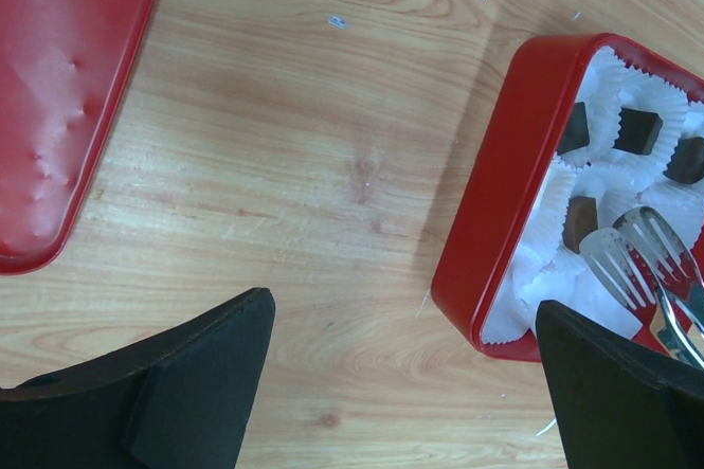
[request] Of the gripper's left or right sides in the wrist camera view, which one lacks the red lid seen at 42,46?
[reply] Right.
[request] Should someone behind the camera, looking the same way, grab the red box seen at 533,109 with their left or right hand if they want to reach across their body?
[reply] Left.
